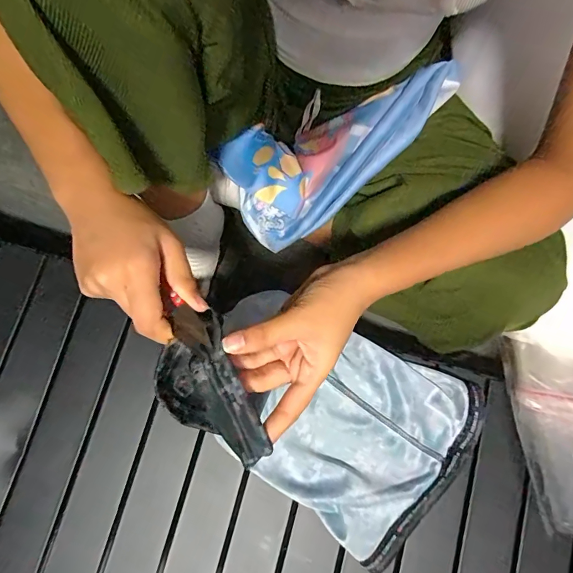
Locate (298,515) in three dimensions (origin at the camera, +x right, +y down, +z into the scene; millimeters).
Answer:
(13, 241, 406)

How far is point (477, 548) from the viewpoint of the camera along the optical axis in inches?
15.47

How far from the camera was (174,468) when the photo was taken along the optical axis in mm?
416

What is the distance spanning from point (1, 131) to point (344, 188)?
0.473 meters

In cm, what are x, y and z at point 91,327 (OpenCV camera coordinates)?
(-21.9, 4.6, 43.2)

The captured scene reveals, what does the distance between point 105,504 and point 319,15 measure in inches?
20.99

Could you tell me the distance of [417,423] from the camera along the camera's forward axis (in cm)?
41.5

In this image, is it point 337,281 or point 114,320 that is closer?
point 337,281

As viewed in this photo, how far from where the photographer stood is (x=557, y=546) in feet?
1.161

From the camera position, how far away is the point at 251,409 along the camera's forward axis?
0.870 ft

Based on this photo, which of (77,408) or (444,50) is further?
(444,50)

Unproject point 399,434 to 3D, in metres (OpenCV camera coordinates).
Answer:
(0.121, 0.159, 0.413)

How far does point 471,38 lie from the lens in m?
0.446

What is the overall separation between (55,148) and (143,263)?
0.403ft

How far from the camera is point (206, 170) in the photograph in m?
0.397

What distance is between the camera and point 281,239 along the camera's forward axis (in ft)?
1.602

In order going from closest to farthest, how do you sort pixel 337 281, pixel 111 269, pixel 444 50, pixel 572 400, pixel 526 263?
1. pixel 111 269
2. pixel 337 281
3. pixel 526 263
4. pixel 572 400
5. pixel 444 50

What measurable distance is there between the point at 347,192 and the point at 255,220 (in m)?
0.133

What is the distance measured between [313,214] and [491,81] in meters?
0.245

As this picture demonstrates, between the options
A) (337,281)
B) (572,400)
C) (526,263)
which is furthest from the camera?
(572,400)

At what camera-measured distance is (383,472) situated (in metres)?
0.410

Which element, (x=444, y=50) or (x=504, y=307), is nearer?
(x=504, y=307)

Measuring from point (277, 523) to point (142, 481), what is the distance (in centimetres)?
15.0
